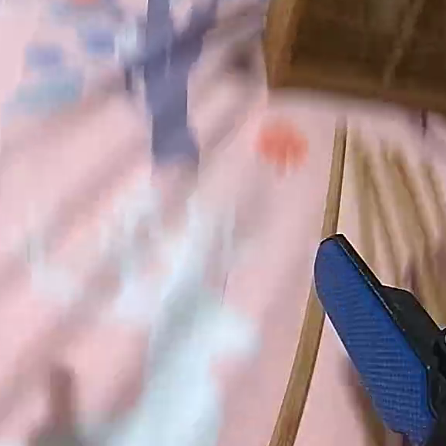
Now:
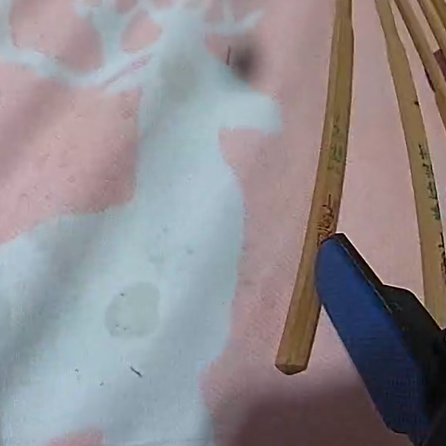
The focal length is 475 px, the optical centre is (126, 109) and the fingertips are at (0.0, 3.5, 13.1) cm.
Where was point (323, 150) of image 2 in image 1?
[295, 366]
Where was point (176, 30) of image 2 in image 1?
[183, 264]
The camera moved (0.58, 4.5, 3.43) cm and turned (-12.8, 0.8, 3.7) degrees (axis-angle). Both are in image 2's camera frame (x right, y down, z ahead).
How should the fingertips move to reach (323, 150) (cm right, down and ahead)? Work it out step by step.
Match in image 1: (295, 366)
Lens distortion: too large to triangulate
Depth ≈ 13.6 cm
Right of the camera ≈ 6.0 cm
Down from the camera ≈ 1.3 cm
Offset = (right, down, depth) − fingertips = (6.0, 1.3, 13.6) − (0.0, 3.5, 13.1) = (6.0, -2.2, 0.5) cm
Is that point where the fingertips would close? no
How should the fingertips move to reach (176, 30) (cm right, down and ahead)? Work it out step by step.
Match in image 1: (183, 264)
Lens distortion: too large to triangulate
Depth ≈ 15.9 cm
Right of the camera = (x − centre x) × depth / focal length = (176 − 126) × 15.9 / 475 = 1.7 cm
Down from the camera = (y − centre y) × depth / focal length = (30 − 109) × 15.9 / 475 = -2.6 cm
Offset = (right, down, depth) − fingertips = (1.7, -2.6, 15.9) − (0.0, 3.5, 13.1) = (1.7, -6.1, 2.8) cm
Is that point where the fingertips would close? no
